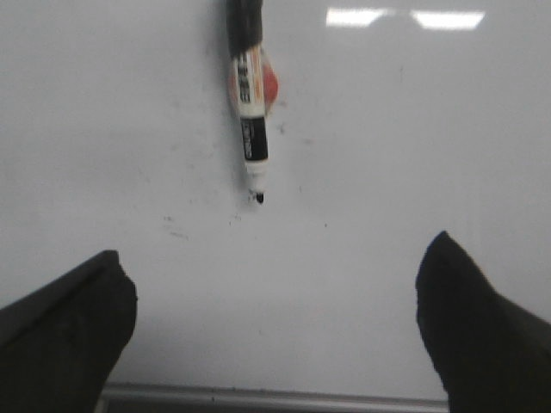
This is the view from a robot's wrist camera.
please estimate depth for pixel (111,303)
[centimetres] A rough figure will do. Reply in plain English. Around 9 centimeters.
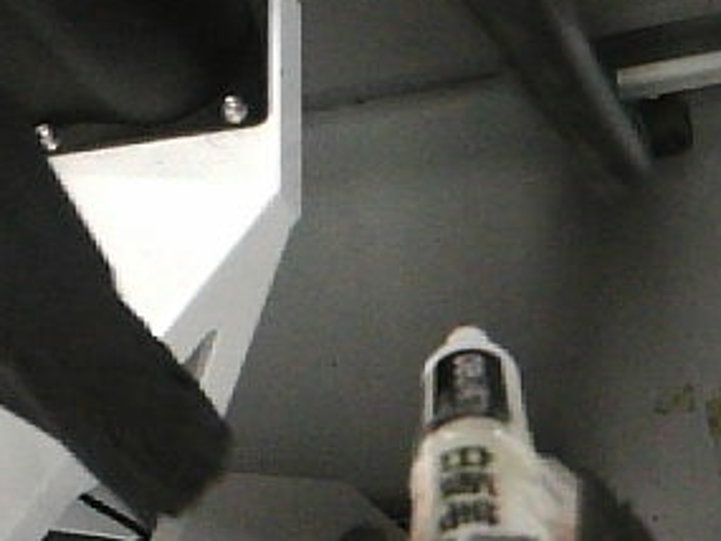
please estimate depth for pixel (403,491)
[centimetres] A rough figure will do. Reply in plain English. Around 119 centimeters.
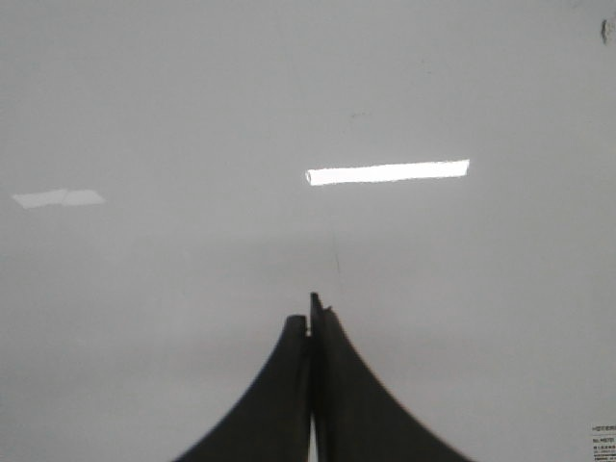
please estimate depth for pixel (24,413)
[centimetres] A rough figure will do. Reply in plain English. Around 35 centimeters.
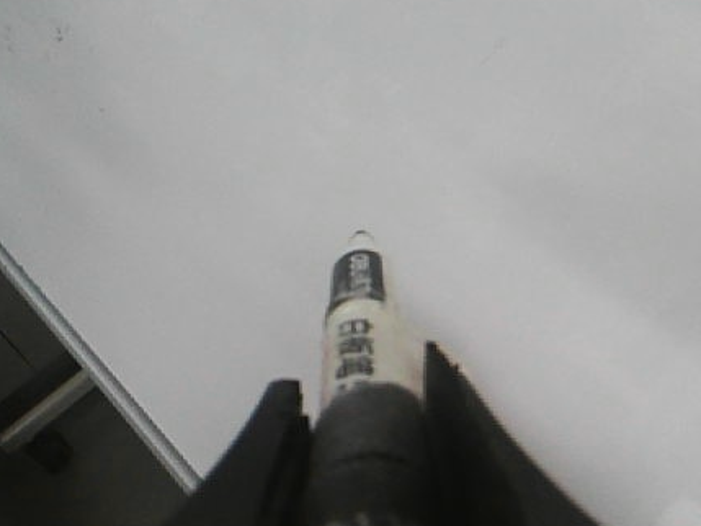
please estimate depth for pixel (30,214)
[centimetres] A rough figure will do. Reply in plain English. Around 54 centimeters.
